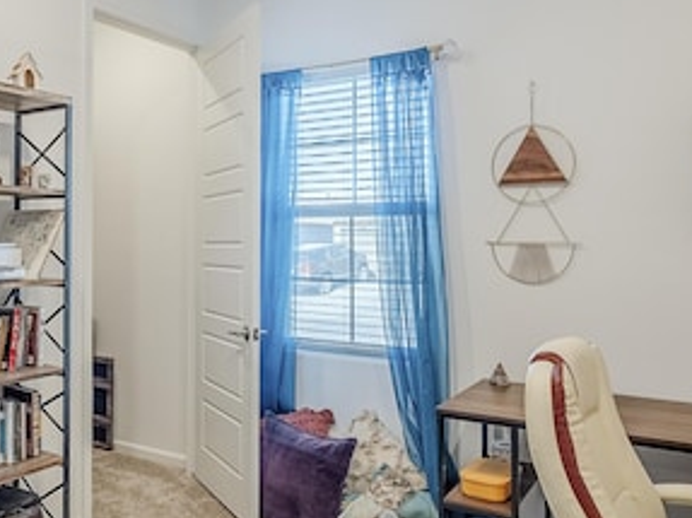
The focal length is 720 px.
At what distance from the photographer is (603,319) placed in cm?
305

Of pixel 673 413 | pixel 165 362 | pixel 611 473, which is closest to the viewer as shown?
pixel 611 473

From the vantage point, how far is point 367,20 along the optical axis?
3.49 meters

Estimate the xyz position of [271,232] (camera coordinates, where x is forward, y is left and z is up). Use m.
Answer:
(3.70, 0.40, 0.14)

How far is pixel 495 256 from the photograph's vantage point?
3.24 meters

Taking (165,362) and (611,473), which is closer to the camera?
(611,473)

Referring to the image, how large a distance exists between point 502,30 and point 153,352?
252cm

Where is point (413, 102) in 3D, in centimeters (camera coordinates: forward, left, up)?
(333, -29, 71)

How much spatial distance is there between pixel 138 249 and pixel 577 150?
244cm

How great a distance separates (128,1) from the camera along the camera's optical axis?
3362 mm

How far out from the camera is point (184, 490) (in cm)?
368

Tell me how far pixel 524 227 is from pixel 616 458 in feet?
4.74

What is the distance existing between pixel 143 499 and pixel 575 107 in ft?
8.86

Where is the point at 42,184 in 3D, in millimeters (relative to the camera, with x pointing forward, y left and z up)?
(2863, 1268, 311)

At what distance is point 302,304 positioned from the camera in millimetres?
3695

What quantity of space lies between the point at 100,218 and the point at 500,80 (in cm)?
249

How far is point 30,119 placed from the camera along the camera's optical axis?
2878 mm

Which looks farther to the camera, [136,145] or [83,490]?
[136,145]

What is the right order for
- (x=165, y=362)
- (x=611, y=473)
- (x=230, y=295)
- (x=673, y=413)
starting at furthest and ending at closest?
(x=165, y=362) → (x=230, y=295) → (x=673, y=413) → (x=611, y=473)

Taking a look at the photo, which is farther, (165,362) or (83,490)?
(165,362)

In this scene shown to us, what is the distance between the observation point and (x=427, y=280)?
10.8 feet

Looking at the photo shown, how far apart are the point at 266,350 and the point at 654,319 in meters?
1.77

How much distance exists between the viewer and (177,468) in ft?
13.1
